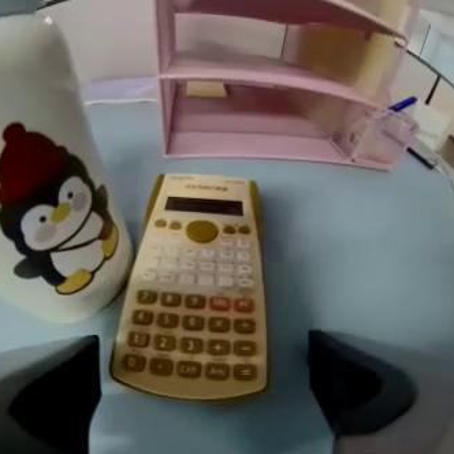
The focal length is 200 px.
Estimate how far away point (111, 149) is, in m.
0.221
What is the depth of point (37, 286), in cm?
7.0
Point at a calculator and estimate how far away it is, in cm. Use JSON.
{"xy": [193, 331], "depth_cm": 8.6}
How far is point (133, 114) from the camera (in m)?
0.291
